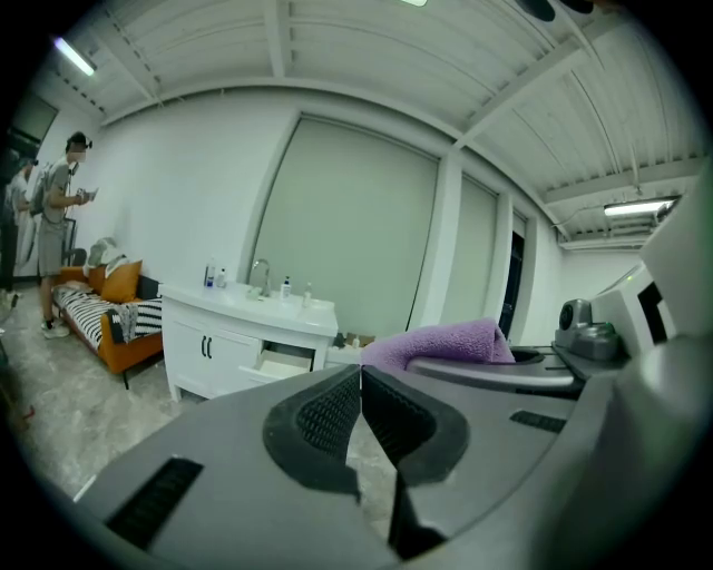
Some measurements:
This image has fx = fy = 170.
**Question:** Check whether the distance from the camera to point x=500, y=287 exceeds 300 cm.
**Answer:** No

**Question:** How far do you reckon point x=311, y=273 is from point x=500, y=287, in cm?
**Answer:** About 212 cm

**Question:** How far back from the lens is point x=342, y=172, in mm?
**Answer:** About 1372 mm

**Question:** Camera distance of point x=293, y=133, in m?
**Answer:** About 1.23 m

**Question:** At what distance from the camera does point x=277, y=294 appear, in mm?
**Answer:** About 1145 mm

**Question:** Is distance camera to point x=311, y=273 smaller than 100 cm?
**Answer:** No

